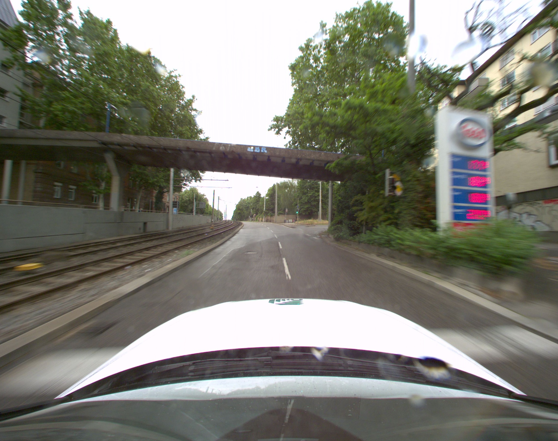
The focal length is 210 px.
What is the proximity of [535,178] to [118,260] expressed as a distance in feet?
76.8

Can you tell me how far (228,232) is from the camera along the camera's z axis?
69.3 ft

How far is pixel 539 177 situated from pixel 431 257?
14.3 m

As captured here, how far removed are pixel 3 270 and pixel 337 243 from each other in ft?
44.1

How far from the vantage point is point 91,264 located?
7672 millimetres

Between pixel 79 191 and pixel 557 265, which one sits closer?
pixel 557 265

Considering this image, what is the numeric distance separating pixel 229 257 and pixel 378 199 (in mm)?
6615

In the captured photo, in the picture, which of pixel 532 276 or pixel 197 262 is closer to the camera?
pixel 532 276

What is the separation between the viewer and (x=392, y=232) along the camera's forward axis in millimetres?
8191

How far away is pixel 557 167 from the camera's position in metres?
11.9

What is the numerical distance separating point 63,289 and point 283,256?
659 centimetres

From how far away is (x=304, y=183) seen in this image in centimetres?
6164

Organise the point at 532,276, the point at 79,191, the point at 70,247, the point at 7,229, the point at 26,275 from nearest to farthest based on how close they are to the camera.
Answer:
1. the point at 532,276
2. the point at 26,275
3. the point at 7,229
4. the point at 70,247
5. the point at 79,191

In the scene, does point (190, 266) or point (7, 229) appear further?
point (7, 229)

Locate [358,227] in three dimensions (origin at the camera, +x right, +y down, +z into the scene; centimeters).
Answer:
(459, 47, 1260)

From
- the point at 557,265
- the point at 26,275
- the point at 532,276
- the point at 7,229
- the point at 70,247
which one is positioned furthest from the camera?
the point at 70,247

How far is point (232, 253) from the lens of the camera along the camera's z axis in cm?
961

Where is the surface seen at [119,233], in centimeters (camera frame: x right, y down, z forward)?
(-1242, 103, 1584)

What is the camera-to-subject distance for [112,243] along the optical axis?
41.9 ft

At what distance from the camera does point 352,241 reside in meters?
11.2

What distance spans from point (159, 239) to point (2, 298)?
1047cm

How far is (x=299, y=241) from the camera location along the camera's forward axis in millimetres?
14685

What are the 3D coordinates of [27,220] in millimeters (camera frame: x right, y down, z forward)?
(-12040, 64, 9824)
